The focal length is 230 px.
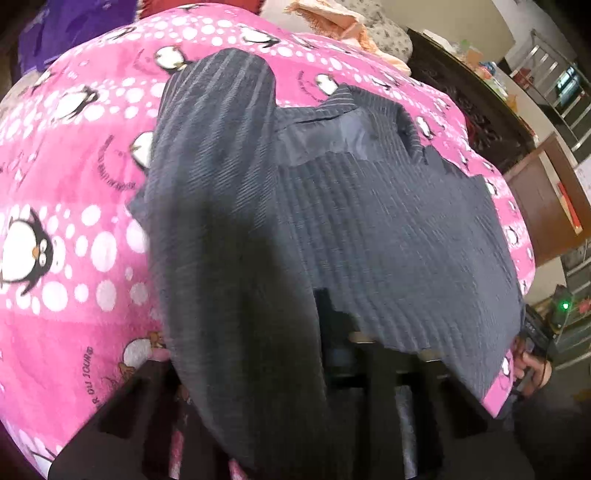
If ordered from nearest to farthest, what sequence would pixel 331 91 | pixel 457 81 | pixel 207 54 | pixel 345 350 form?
pixel 345 350, pixel 207 54, pixel 331 91, pixel 457 81

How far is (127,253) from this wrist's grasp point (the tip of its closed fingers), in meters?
0.098

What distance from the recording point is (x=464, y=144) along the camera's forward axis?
42.4cm

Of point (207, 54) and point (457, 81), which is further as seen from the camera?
point (457, 81)

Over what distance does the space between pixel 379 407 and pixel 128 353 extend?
0.354ft

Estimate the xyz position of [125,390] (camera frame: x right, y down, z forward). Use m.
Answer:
(-0.056, 0.050, 0.048)

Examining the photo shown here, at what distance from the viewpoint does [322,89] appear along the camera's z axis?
229 mm

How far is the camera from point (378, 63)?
36.9 cm

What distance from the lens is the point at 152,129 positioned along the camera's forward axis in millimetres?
128

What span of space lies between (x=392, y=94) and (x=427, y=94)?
0.276m

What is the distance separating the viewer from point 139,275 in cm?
9.6

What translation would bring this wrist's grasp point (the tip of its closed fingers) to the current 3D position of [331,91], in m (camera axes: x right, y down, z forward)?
(0.047, -0.220, 0.104)

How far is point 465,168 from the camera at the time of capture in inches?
14.86

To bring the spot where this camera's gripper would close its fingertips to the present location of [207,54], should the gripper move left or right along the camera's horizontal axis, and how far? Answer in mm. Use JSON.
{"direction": "left", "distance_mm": 93}

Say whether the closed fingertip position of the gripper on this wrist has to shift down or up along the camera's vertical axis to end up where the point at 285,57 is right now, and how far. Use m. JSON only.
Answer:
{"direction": "up", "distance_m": 0.253}

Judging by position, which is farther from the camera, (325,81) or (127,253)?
(325,81)

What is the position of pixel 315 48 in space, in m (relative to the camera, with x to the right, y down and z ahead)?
(0.035, -0.301, 0.261)

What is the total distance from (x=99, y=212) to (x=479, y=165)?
0.717 metres

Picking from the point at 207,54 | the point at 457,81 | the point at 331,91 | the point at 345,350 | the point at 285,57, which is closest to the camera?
the point at 345,350

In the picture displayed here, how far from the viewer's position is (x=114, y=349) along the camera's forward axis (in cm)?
7.5

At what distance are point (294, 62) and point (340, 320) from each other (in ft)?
0.910

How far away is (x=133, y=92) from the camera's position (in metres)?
0.125

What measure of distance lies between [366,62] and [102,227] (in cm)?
49.4

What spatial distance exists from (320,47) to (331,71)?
123mm

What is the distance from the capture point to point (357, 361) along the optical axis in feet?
0.244

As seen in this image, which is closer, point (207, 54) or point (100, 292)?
point (100, 292)

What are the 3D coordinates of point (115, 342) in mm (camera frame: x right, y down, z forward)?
(-86, 49, 77)
